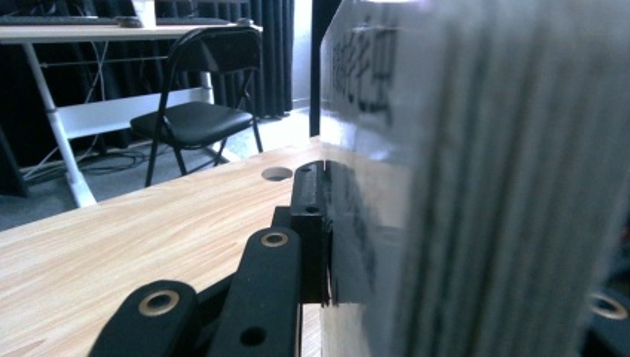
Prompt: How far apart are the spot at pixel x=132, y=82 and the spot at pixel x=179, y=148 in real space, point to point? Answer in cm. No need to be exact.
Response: 105

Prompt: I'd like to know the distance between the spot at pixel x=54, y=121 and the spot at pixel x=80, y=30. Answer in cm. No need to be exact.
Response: 51

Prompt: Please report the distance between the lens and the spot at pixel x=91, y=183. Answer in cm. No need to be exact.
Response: 160

